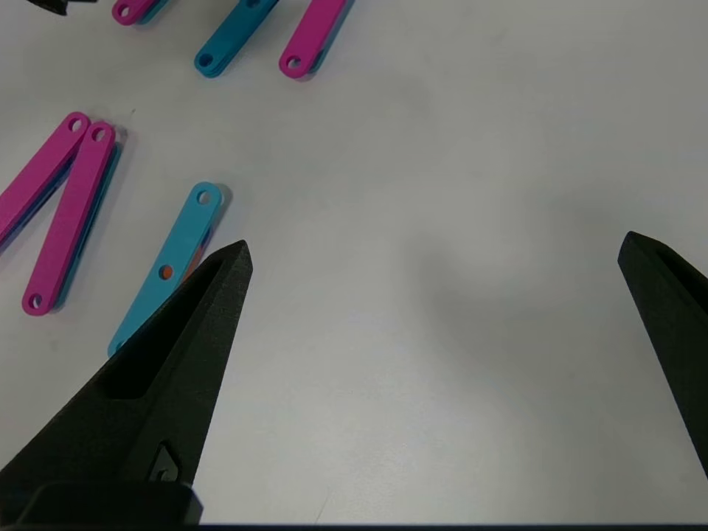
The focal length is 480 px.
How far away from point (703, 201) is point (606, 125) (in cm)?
6.7

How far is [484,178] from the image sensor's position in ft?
0.898

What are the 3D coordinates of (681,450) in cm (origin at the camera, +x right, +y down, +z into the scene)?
(16.3, 9.2, 22.2)

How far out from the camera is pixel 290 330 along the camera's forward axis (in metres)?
0.282

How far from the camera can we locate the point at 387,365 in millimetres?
264

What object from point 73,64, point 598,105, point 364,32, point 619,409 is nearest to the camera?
point 619,409

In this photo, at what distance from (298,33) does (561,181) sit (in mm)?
185

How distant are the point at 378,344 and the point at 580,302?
0.112 meters

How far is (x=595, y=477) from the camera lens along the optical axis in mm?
228

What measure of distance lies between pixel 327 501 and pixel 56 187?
0.268m

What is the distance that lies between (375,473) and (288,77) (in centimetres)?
24.6

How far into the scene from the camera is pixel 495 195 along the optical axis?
0.270 metres

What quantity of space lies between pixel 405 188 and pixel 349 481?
0.547ft

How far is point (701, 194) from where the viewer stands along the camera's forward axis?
0.244m

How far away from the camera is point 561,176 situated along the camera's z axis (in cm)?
26.4

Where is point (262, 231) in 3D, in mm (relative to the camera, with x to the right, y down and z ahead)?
(-55, -21, 298)

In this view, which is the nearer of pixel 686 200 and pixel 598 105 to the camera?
pixel 686 200

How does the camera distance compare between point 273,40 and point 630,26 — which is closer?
point 630,26

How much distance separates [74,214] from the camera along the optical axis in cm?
31.8

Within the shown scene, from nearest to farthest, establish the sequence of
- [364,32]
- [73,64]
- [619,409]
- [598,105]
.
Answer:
1. [619,409]
2. [598,105]
3. [364,32]
4. [73,64]

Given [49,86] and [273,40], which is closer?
[273,40]

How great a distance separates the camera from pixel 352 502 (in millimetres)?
254

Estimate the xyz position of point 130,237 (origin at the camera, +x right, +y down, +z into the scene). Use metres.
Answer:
(-0.141, -0.017, 0.319)
